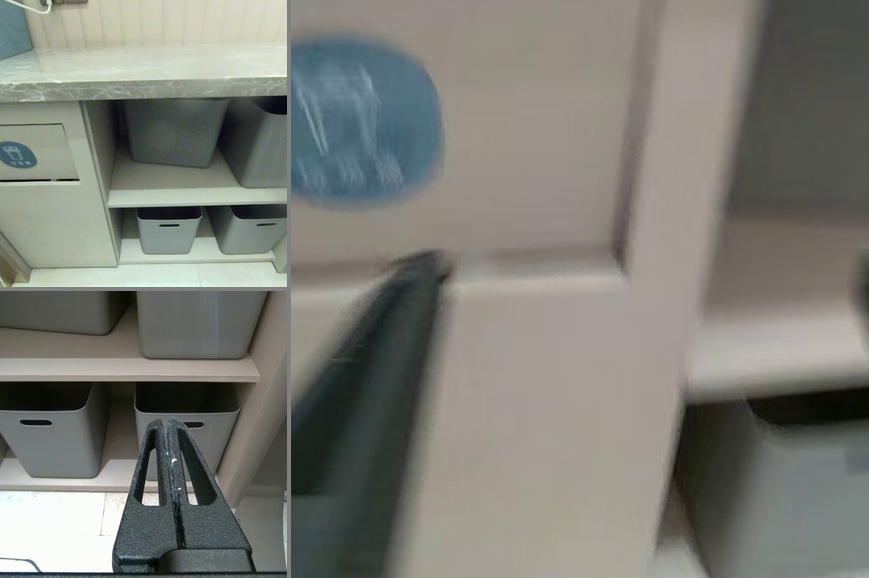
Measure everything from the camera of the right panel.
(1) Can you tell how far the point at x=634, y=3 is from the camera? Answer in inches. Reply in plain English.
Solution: The camera sees the point at x=634, y=3 at a depth of 14.6 in.
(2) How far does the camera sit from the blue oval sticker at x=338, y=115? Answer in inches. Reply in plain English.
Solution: The distance from the camera to the blue oval sticker at x=338, y=115 is 14.9 in.
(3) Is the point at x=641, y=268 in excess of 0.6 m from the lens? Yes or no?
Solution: no
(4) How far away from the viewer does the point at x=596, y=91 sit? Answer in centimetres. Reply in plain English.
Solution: The range from the camera to the point at x=596, y=91 is 40.0 cm.
